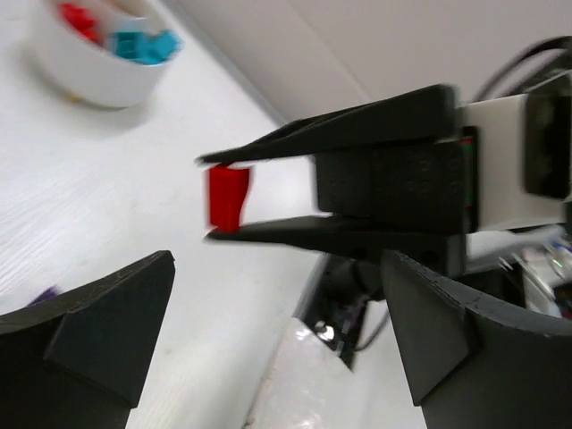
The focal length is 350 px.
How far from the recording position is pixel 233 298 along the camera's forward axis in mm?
441

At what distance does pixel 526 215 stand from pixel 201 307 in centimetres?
34.8

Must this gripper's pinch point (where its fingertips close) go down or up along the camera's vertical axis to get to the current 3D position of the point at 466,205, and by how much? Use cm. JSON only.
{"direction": "up", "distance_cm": 2.2}

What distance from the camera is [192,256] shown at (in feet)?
1.41

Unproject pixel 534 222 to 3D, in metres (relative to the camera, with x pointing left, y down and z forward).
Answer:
(-0.099, 0.001, 0.140)

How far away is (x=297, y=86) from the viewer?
0.71m

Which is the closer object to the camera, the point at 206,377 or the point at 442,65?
the point at 206,377

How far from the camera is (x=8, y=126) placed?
35.8cm

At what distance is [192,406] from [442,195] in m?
0.33

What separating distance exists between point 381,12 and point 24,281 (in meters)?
0.64

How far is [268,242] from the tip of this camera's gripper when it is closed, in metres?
0.03

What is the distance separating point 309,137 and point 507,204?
87 mm

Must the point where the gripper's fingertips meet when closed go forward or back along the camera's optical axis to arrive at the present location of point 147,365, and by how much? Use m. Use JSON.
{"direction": "back", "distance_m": 0.025}

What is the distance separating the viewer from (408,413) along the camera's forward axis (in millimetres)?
548

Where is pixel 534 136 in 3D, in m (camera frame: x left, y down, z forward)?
(-0.093, -0.032, 0.131)

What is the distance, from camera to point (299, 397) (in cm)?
43.3

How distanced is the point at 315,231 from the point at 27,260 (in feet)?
0.96

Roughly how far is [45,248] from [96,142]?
0.482 feet

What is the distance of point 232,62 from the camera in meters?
0.72

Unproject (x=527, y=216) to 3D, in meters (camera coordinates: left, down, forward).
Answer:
(-0.096, -0.001, 0.140)

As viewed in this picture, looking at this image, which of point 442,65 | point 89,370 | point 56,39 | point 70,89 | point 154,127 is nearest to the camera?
point 89,370

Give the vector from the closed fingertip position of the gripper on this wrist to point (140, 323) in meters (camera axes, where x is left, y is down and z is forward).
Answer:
(0.045, 0.020, -0.030)

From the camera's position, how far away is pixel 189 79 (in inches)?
22.71

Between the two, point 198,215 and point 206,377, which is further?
point 198,215

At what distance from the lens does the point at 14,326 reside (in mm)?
73

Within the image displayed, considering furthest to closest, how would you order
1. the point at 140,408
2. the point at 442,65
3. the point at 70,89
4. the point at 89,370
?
1. the point at 442,65
2. the point at 70,89
3. the point at 140,408
4. the point at 89,370
